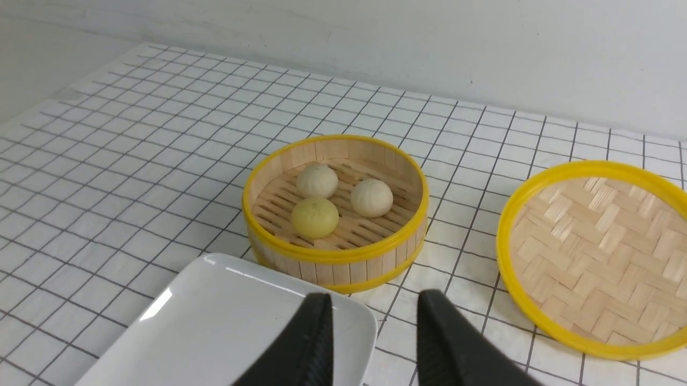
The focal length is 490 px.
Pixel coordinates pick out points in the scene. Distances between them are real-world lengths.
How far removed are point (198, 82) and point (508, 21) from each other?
0.577 m

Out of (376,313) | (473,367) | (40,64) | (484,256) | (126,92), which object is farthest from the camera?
(40,64)

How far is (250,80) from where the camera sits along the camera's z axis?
0.947 meters

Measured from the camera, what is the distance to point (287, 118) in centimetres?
83.4

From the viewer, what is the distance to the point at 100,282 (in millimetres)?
574

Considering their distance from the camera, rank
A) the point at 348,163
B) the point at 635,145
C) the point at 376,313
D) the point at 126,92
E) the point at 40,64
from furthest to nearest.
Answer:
the point at 40,64 > the point at 126,92 > the point at 635,145 > the point at 348,163 > the point at 376,313

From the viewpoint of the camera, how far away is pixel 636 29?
669 mm

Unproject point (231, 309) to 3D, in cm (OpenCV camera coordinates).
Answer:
(-13.3, 11.7, 52.8)

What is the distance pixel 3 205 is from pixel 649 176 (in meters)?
0.839

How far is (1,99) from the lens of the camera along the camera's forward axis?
0.940 m

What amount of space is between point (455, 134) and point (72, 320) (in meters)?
0.576

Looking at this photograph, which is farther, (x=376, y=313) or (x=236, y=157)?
(x=236, y=157)

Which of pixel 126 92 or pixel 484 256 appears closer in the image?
pixel 484 256

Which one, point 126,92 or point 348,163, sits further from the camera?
point 126,92

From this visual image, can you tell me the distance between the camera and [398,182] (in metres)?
0.639

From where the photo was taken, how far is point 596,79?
73.6 cm

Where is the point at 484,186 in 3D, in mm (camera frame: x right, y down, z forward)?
(181, -22, 674)

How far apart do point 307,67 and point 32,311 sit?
0.629 metres

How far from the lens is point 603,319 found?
0.487 metres

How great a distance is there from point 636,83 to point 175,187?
2.258ft

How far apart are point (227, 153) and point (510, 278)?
46.9 centimetres

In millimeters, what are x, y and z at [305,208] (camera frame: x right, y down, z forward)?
(-56, 7, 566)

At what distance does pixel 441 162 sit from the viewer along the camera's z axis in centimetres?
71.9
